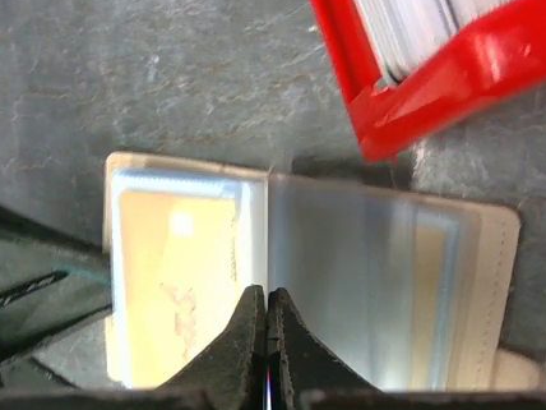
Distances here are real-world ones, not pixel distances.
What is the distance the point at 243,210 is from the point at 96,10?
0.113 m

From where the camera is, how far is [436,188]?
147mm

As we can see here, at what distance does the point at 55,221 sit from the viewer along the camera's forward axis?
0.259 m

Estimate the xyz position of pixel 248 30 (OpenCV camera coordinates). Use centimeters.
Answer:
(-0.8, -5.9, 17.5)

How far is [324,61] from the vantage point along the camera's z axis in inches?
6.32

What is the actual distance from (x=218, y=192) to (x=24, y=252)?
0.085 meters

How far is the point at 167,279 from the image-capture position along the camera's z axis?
188mm

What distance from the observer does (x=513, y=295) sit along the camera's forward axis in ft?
0.457

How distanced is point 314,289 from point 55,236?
111 millimetres

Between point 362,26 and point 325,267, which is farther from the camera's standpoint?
point 325,267

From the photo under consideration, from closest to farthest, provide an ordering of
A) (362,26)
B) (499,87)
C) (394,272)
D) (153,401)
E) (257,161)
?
(153,401), (499,87), (362,26), (394,272), (257,161)

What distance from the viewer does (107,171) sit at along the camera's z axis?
8.87 inches

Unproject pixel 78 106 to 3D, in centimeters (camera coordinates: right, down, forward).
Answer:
(-8.9, -4.5, 23.2)

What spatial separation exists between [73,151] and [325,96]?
0.137m

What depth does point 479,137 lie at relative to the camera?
0.138m

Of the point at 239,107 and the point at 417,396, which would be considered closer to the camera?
the point at 417,396

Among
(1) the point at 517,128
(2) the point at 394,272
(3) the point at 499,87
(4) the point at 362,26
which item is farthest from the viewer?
(2) the point at 394,272

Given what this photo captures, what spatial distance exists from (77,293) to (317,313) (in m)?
0.102

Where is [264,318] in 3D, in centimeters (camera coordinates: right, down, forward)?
(-0.2, 2.7, 11.7)

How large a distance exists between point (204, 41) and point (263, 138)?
0.042m

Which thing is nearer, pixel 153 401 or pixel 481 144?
pixel 153 401

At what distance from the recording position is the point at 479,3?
83 millimetres

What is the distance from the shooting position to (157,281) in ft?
0.622
